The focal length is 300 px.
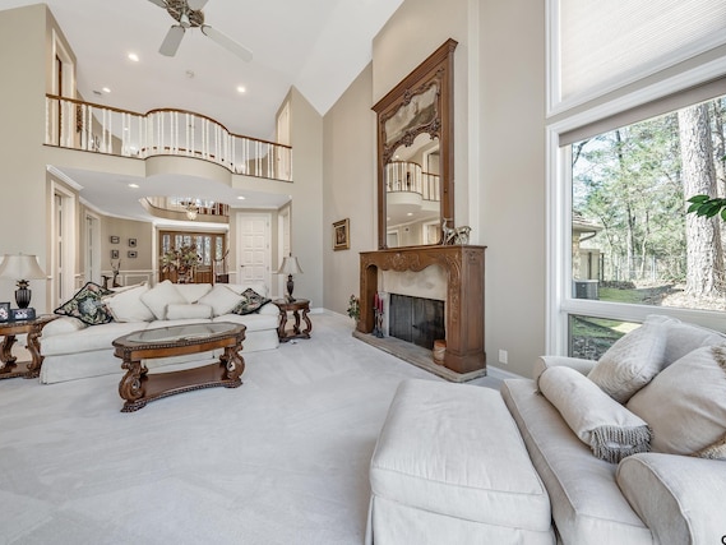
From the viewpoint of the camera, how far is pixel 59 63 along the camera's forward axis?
507 cm

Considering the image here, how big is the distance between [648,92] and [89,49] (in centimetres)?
810

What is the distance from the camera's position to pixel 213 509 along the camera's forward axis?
137 cm

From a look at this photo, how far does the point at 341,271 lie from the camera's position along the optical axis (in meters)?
5.95

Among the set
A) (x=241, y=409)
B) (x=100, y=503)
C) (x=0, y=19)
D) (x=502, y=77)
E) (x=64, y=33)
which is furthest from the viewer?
(x=64, y=33)

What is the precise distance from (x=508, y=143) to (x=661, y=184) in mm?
1191

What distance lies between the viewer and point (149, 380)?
266 centimetres

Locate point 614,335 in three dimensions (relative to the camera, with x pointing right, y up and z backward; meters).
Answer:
(1.89, -0.47, -2.25)

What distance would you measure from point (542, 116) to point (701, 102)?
95 cm

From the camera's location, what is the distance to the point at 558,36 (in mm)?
2447

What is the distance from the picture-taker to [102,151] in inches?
198

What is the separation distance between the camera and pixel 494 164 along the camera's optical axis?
2.94m

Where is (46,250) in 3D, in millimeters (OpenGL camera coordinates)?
(-4499, 311, -4337)

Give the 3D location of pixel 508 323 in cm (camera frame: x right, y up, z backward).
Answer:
(138, -48, -284)

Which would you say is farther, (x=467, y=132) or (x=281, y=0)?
(x=281, y=0)

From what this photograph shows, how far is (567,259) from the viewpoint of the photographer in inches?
98.0

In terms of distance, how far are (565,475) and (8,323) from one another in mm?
4387

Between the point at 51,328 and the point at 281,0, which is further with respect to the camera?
the point at 281,0

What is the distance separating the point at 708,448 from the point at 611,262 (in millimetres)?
1799

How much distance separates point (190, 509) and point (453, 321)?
2366mm

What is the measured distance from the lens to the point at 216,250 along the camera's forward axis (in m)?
12.2

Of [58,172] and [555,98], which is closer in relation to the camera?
[555,98]

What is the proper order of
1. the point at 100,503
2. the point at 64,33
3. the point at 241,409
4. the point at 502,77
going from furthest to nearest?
the point at 64,33
the point at 502,77
the point at 241,409
the point at 100,503
